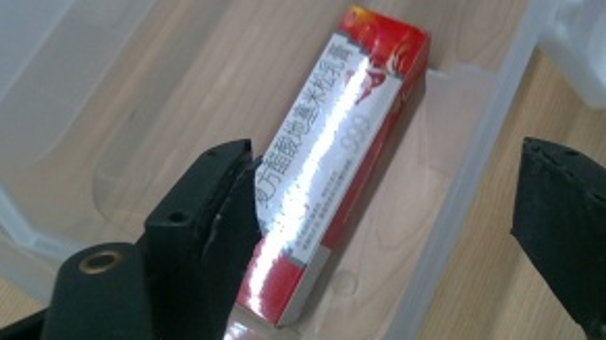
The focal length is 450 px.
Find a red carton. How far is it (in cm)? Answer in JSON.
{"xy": [324, 150], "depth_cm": 19.6}
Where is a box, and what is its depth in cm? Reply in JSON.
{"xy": [111, 48], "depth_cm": 26.9}
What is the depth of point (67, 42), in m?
0.278
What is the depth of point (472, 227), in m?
0.202
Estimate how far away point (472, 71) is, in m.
0.227
